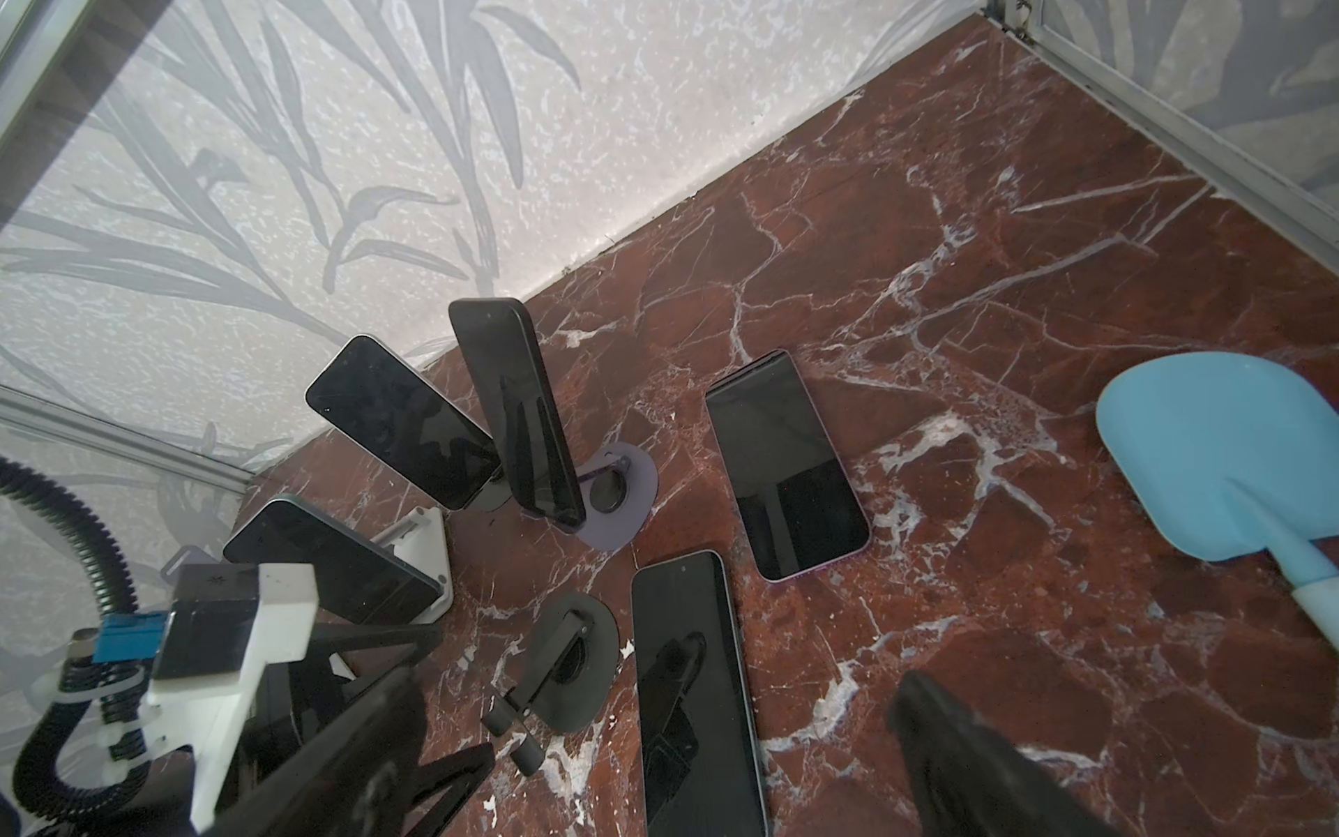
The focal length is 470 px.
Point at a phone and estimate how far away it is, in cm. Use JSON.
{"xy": [806, 527], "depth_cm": 28.7}
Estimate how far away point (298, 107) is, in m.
0.434
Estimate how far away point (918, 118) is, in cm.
38.6
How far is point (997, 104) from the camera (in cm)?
35.3
